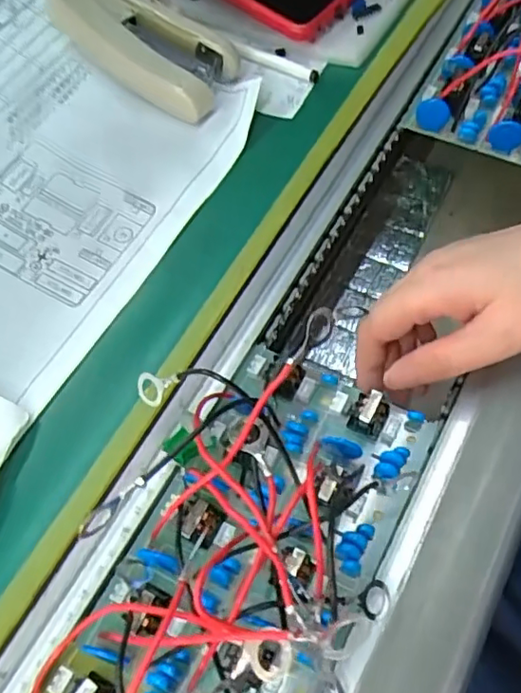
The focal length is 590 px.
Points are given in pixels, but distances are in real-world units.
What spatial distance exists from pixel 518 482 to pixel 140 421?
0.168 meters

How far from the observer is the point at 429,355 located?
10.25 inches

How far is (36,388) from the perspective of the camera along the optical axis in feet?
0.969

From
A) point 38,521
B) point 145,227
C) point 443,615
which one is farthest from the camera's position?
point 145,227

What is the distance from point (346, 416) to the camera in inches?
11.19

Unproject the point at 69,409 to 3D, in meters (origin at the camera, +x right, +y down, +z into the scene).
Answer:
(-0.093, 0.031, 0.293)

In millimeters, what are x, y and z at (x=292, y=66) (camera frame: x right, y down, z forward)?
(21, -177, 379)

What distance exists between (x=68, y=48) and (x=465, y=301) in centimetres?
28.8

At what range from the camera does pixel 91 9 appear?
355 millimetres

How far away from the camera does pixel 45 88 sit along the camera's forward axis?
367 millimetres

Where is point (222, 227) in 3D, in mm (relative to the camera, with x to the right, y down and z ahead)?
(-21, -68, 343)

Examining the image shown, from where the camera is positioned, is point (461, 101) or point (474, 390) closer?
point (474, 390)

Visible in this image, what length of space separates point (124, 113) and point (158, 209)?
2.89 inches

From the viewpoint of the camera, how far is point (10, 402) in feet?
0.951

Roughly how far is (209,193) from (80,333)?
0.364 feet

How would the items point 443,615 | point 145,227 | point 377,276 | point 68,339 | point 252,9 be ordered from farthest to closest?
point 377,276
point 252,9
point 145,227
point 68,339
point 443,615

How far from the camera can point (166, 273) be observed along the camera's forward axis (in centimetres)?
32.2

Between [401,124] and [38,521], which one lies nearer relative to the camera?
[38,521]

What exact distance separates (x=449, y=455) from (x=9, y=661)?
204 millimetres

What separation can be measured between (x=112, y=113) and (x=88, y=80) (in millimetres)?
25

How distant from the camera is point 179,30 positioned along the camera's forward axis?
1.201 feet

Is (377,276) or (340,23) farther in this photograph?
(377,276)

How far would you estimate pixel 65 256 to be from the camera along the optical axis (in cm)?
33.5
